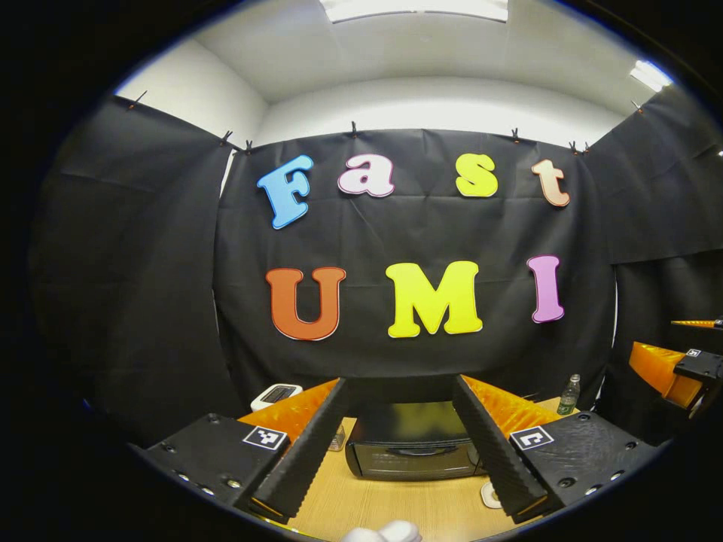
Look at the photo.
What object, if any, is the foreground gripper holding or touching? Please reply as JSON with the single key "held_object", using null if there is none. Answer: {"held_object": null}
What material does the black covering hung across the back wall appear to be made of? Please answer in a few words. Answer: Black fabric
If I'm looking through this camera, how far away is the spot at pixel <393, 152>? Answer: 32.9in
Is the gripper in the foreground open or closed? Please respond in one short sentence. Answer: The gripper is open.
